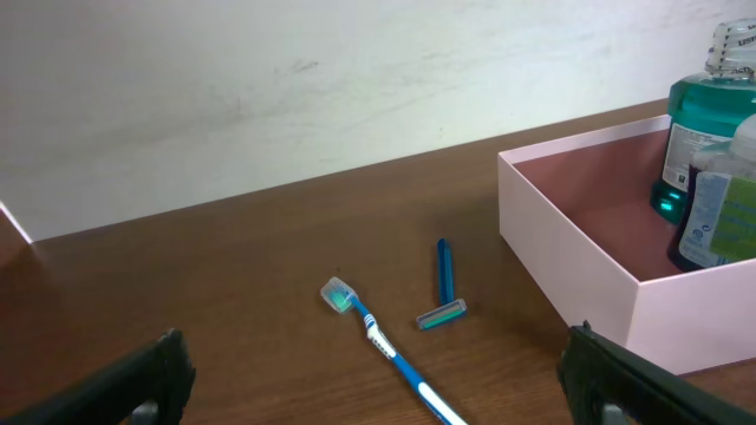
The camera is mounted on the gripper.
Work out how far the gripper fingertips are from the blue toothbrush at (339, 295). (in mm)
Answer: 264 millimeters
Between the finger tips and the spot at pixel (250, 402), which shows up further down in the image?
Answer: the spot at pixel (250, 402)
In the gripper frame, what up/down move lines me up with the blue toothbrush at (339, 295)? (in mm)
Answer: 152 millimeters down
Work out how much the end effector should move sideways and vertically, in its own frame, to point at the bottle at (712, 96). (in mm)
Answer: 257 millimeters right, 25 millimeters up
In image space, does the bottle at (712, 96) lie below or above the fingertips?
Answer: above
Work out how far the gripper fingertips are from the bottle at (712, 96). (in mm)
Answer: 347 millimeters
